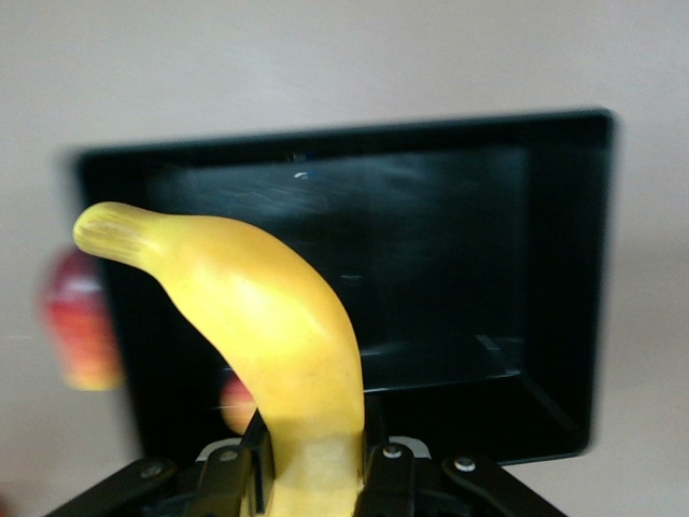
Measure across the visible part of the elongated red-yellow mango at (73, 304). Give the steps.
Real span: about 10.7 cm
Opposite edges: (61, 257), (97, 390)
Span in the image = sqrt((97 - 61)^2 + (390 - 257)^2) = 138 px
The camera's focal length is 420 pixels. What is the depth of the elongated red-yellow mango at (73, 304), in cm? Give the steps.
Distance = focal length * real span / span in the image = 420 * 10.7 / 138 = 32.6 cm
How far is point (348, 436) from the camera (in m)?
0.136
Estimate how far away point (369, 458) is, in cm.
12.2
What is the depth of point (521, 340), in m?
0.381
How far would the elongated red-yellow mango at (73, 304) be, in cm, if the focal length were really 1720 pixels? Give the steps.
Distance = focal length * real span / span in the image = 1720 * 10.7 / 138 = 133.4 cm
